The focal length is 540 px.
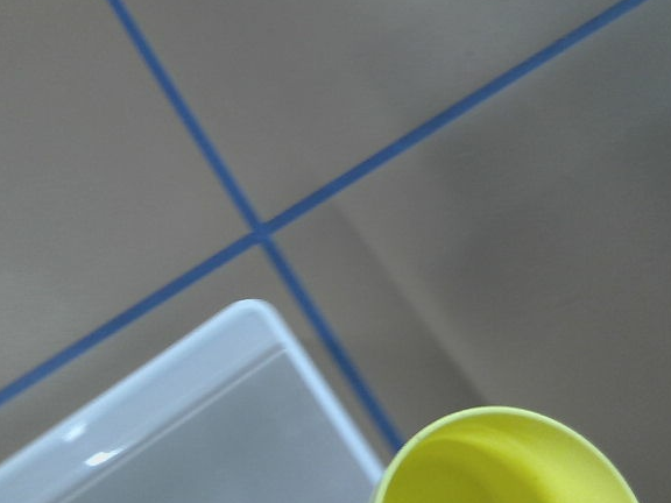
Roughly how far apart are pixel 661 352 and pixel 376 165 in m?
0.221

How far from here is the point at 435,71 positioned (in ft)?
1.325

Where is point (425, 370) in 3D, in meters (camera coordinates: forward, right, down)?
(0.353, 0.059, 0.078)

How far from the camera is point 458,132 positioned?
39.1cm

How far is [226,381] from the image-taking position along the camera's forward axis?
14.21 inches

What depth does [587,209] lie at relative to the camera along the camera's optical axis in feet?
1.209

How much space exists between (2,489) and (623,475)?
1.158 ft

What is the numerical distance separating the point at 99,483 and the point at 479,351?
26.4 cm

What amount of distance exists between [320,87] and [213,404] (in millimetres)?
242

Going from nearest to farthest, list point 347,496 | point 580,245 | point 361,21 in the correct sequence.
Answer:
point 347,496 < point 580,245 < point 361,21

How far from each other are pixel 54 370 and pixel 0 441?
0.058 m

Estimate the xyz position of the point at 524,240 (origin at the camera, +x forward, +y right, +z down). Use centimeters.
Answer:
(36.8, 12.8, -0.8)

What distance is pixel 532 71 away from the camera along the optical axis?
39.6cm

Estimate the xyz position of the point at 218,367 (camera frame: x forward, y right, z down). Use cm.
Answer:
(34.3, -7.4, 7.4)

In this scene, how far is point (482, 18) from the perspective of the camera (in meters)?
0.410

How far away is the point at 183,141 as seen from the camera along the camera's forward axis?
0.411 metres

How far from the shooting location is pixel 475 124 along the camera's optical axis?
0.391 meters

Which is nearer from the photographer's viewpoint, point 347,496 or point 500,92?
point 347,496

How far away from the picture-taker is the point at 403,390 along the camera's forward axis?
13.84 inches

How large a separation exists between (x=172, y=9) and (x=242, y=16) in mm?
60

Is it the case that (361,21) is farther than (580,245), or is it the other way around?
(361,21)

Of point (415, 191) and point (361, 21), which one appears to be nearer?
point (415, 191)

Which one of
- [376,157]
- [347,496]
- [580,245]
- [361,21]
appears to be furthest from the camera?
[361,21]
